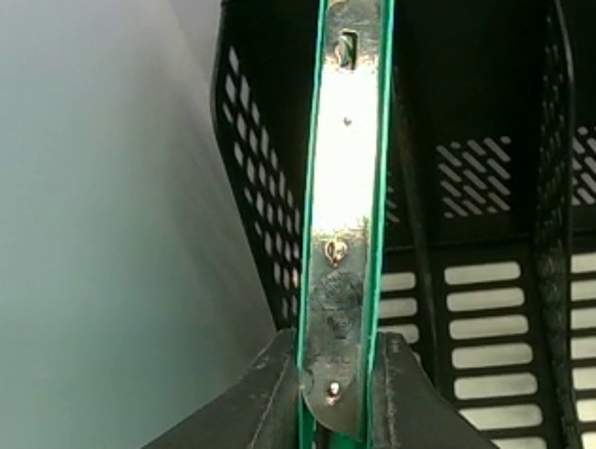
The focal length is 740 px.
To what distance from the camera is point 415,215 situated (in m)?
0.513

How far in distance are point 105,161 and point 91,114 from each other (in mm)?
20

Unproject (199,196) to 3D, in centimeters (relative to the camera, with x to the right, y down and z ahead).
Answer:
(-5.4, -1.6, 42.5)

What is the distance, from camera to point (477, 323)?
54.8cm

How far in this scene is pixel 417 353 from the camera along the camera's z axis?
1.783ft

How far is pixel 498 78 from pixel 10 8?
10.48 inches

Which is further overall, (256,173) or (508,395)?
(508,395)

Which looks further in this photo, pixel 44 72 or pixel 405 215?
pixel 405 215

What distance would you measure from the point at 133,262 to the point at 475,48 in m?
0.218

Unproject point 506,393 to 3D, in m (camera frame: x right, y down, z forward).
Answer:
(0.149, 0.121, 0.514)

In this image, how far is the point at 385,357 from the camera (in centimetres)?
12.4

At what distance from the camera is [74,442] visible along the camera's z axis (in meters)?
0.269

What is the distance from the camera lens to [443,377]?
0.530m

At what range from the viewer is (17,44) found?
0.265 meters

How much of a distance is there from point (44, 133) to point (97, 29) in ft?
0.240

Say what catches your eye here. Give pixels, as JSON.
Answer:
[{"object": "black mesh rack", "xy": [591, 182]}]

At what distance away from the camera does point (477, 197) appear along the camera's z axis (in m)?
0.519

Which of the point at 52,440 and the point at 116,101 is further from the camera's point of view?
the point at 116,101
